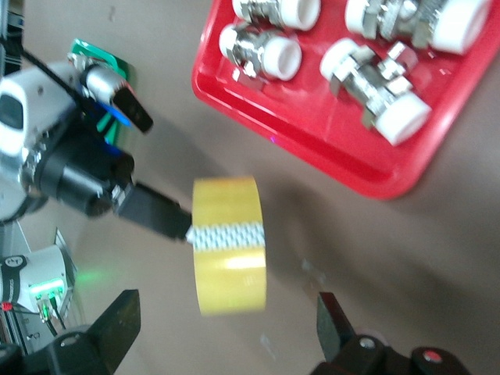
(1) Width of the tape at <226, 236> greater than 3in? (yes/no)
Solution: No.
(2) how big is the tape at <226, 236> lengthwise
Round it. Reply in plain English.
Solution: Along its longest axis, the tape at <226, 236> measures 4in.
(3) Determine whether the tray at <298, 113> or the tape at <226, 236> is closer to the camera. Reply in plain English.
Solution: Of the tray at <298, 113> and the tape at <226, 236>, the camera is closer to the tape.
